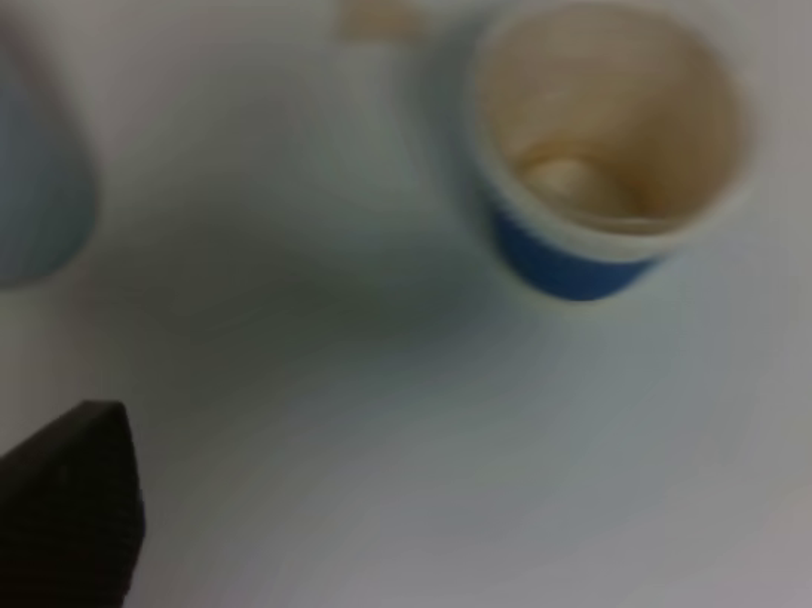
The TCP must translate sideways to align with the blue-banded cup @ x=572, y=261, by 24 millimeters right.
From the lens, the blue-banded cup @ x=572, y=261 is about 252 millimeters away.
